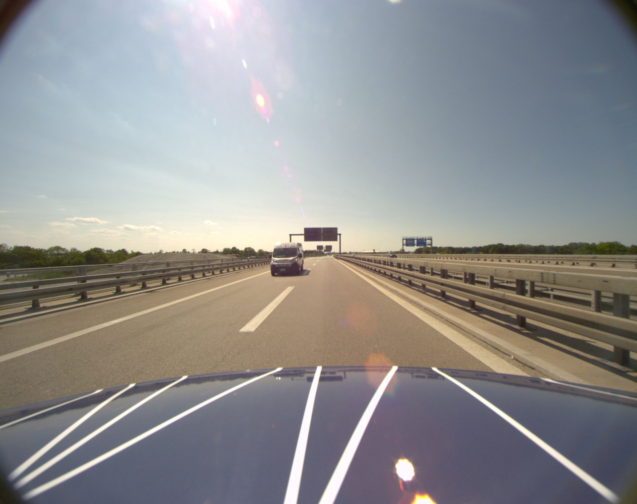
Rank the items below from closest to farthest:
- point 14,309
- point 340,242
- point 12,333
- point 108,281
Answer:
point 12,333 < point 14,309 < point 108,281 < point 340,242

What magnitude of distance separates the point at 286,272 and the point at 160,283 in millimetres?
7362

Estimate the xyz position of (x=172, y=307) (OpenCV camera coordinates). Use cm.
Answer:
(-506, 184, 769)

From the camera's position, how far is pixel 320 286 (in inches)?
443

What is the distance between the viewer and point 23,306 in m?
6.29

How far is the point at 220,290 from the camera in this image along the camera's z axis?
35.2ft

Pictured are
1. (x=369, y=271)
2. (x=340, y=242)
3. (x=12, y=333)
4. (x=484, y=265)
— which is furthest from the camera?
(x=340, y=242)

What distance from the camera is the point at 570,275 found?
14.0m

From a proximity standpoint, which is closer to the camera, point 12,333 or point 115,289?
point 12,333

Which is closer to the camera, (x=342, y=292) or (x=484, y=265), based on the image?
(x=342, y=292)

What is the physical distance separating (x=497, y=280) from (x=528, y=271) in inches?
711

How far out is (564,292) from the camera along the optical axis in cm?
300

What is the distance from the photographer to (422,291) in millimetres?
7893

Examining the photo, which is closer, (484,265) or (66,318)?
(66,318)

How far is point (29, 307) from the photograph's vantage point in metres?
7.25

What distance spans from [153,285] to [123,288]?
2984 millimetres

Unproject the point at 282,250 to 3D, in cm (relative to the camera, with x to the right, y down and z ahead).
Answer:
(-284, -28, 1684)

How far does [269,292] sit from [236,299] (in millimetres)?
1579

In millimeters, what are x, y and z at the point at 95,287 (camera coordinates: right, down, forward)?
(-8243, 1205, 8216)

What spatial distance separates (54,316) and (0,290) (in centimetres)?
133

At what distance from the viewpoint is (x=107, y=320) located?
20.2ft

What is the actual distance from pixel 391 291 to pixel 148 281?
11.1 meters

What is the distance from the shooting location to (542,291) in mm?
3305
